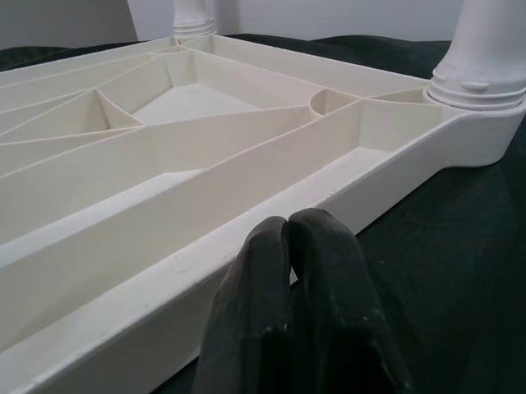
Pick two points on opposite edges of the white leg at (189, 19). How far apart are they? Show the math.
Real span ≈ 4.6 cm
Edge pixels: (174, 19), (212, 19)
Apparent span = 212 - 174 = 38 px
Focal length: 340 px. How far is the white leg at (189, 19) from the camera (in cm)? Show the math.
Distance from the camera = focal length · real span / apparent span = 340 · 4.6 / 38 = 41.2 cm
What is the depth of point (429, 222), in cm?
15.5
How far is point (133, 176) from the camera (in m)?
0.19
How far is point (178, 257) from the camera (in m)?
0.15
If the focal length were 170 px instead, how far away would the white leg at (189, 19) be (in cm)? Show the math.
Distance from the camera = focal length · real span / apparent span = 170 · 4.6 / 38 = 20.6 cm
